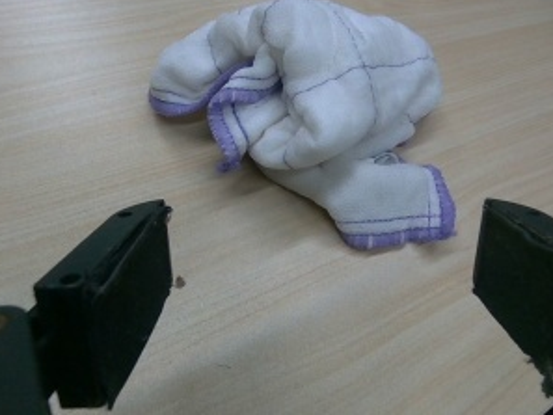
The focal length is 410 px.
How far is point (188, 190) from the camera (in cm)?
16.9
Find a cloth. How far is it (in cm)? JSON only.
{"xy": [317, 108], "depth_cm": 15.2}
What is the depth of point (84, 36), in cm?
22.1
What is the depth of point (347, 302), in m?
0.15
